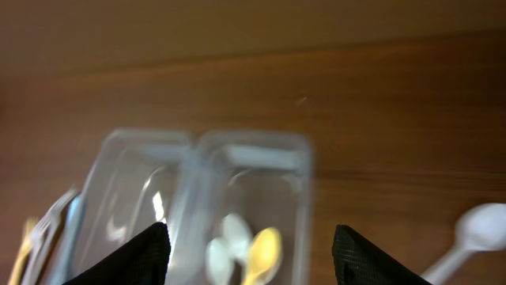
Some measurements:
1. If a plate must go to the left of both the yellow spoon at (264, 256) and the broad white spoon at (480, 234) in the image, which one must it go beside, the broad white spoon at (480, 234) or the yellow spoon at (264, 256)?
the yellow spoon
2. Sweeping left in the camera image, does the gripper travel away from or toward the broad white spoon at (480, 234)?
away from
